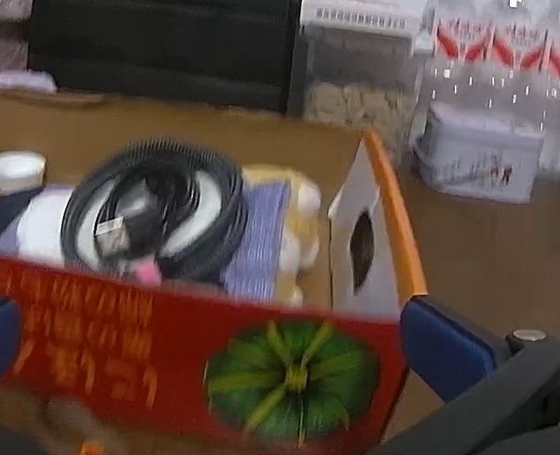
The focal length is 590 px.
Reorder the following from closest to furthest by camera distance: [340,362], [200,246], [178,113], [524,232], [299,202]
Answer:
[340,362] → [200,246] → [299,202] → [178,113] → [524,232]

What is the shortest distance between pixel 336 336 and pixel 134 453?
0.282ft

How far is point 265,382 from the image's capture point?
198 millimetres

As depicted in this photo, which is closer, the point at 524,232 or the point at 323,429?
the point at 323,429

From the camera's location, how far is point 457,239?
16.68 inches

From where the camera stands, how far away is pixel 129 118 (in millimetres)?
392

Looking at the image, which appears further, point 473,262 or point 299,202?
point 473,262

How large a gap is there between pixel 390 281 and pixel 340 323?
2.02 inches

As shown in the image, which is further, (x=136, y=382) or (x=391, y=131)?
(x=391, y=131)

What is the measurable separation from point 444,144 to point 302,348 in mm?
352

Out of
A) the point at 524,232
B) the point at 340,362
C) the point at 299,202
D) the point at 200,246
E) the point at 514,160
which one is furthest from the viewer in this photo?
the point at 514,160

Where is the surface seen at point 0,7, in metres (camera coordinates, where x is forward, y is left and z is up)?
(0.506, 0.272, 0.212)

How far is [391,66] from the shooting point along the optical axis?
489 mm

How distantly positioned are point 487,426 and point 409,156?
1.613 ft

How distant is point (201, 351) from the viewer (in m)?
0.194

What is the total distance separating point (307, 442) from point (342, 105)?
354 millimetres

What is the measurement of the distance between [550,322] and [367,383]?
0.186 m

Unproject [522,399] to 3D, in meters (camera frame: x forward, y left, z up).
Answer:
(0.075, -0.034, -0.024)

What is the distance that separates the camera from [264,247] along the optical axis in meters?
0.252

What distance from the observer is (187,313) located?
18.7 cm

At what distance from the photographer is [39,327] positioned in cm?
19.5

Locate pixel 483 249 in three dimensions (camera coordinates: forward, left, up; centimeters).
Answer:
(41.2, -14.7, -1.9)

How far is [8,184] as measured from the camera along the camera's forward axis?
0.376 metres
